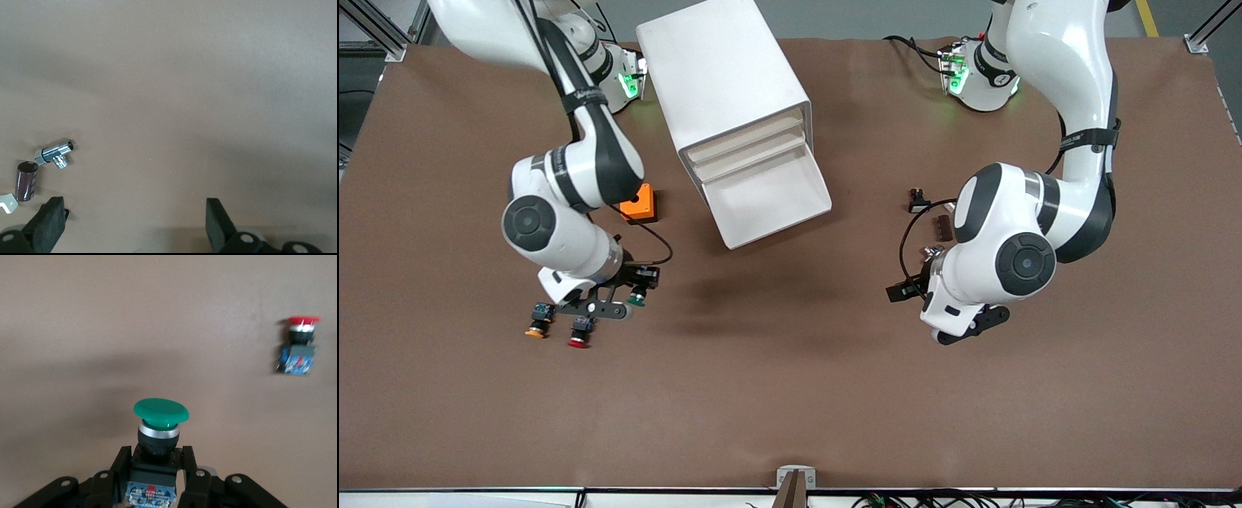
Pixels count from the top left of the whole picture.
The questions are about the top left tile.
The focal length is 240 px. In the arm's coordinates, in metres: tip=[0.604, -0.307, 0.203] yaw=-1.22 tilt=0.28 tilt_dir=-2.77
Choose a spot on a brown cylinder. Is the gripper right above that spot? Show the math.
Brown cylinder: pixel (26, 180)
Where the gripper would land: (142, 111)
Offset right in the picture ≈ -0.186 m
Offset up in the picture ≈ -0.104 m
Picture right, in the arm's axes = (cos(yaw), sin(yaw)) = (cos(-1.22), sin(-1.22)) = (0.344, -0.939)
Picture up, in the arm's axes = (-sin(yaw), cos(yaw)) = (0.939, 0.344)
Move = offset right × picture right + offset up × picture up = -0.186 × (0.344, -0.939) + (-0.104) × (0.939, 0.344) = (-0.162, 0.139) m
New position = tip + move = (0.604, -0.307) + (-0.162, 0.139) = (0.442, -0.168) m
Length of the move = √((-0.162)² + 0.139²) = 0.213 m
Lined up (within 0.02 m)? 0.213 ≥ 0.02, so no
